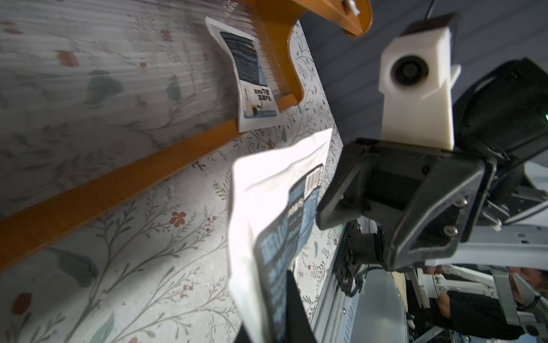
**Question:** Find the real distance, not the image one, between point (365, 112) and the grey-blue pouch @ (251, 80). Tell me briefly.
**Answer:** About 49.2 cm.

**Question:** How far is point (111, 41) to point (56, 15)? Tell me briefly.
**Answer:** Roughly 3.1 cm.

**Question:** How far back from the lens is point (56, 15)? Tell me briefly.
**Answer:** 13.8 cm, roughly.

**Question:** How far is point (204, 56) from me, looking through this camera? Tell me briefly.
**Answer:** Its depth is about 24.1 cm.

